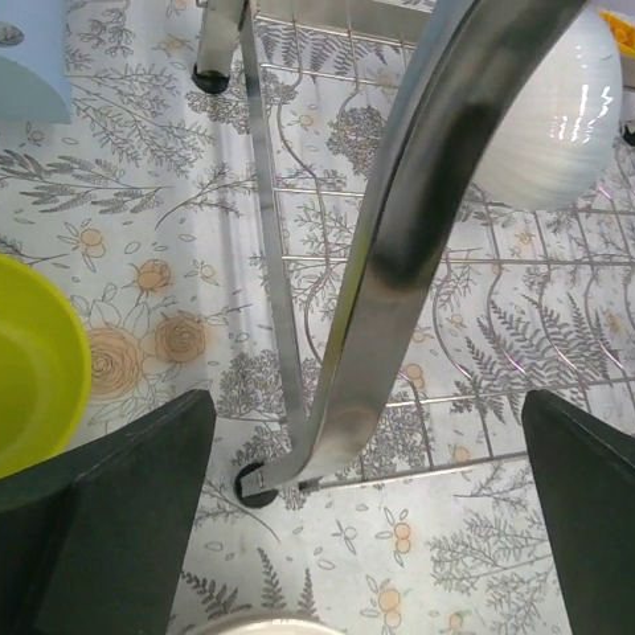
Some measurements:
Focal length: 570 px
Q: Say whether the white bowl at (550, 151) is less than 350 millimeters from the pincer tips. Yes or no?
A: yes
